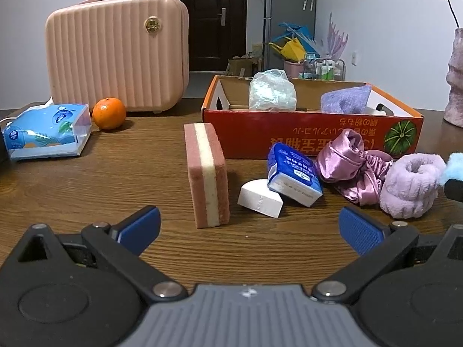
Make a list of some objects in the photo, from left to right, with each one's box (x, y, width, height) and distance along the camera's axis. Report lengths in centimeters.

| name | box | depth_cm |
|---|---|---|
| blue tissue pack | [3, 104, 89, 56] | 33.8 |
| orange fruit | [92, 98, 34, 32] | 44.4 |
| pink striped sponge | [184, 123, 46, 105] | 22.9 |
| red cardboard box | [202, 76, 221, 83] | 36.6 |
| white eraser | [238, 179, 45, 39] | 27.2 |
| crumpled clear plastic bag | [249, 69, 47, 42] | 34.6 |
| blue tissue pack | [268, 143, 55, 64] | 27.5 |
| purple satin scrunchie | [317, 129, 75, 77] | 31.1 |
| fluffy lavender scrunchie | [380, 153, 66, 66] | 24.5 |

